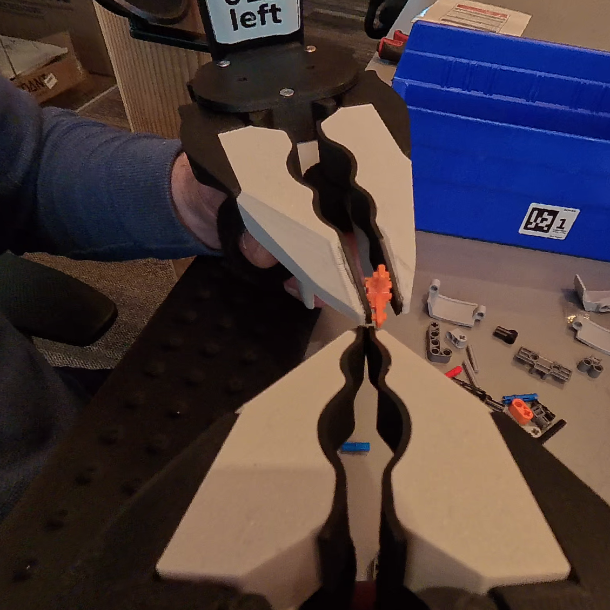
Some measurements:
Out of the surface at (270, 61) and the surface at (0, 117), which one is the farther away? The surface at (0, 117), I'd say.
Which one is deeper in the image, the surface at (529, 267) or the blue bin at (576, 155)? Looks like the surface at (529, 267).
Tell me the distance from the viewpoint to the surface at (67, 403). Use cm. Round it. I'd estimate 30 cm.
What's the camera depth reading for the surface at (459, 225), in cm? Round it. The surface at (459, 225) sits about 38 cm away.
